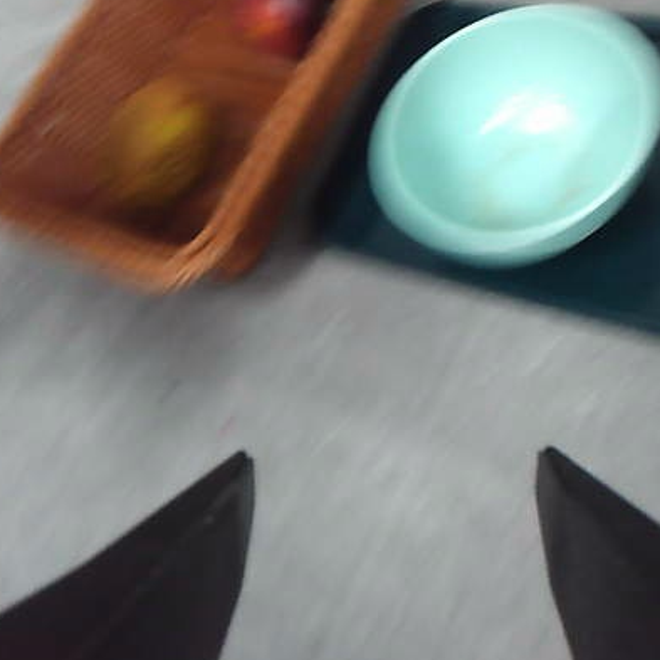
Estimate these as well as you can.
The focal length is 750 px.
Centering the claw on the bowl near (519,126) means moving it six centimetres right and one centimetre up.
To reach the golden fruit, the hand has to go left.
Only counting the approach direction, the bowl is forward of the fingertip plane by twenty-eight centimetres.
